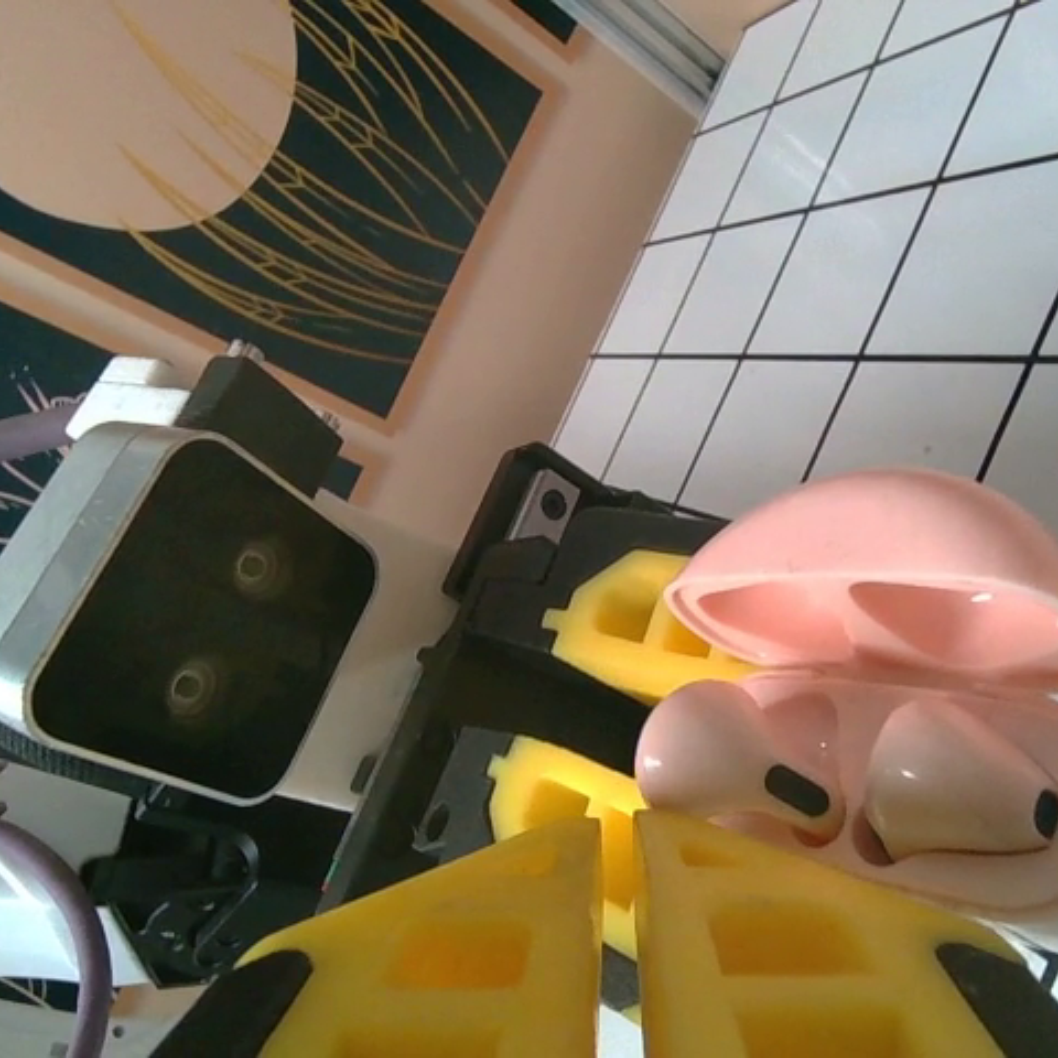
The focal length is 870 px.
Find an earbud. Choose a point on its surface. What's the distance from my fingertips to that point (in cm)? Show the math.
Where the fingertips would meet: at (616, 859), depth ≈ 9.3 cm
Earbud: at (953, 787), depth ≈ 7.3 cm
Ahead = object depth - fingertip depth = 7.3 - 9.3 = -2.0 cm
Right of the fingertips ≈ 2.8 cm
Down from the fingertips ≈ -1.3 cm
Straight-line distance = √(ahead² + right² + down²) = √((-2.0)² + 2.8² + (-1.3)²) = 3.7 cm
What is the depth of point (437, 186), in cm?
70.5
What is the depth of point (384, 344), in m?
0.71
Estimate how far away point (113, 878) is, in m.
0.24
